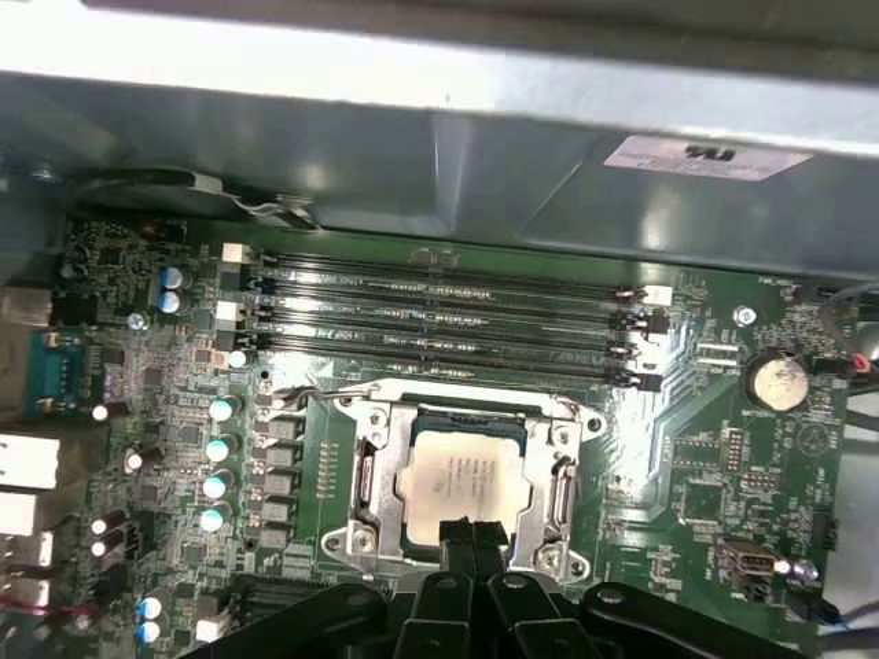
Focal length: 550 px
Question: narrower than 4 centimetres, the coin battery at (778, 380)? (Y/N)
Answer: Y

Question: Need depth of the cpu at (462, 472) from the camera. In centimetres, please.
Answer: roughly 20.1 centimetres

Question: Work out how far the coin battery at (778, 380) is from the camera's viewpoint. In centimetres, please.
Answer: roughly 20.1 centimetres

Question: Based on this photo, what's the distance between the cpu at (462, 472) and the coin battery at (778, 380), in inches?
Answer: roughly 4.8 inches

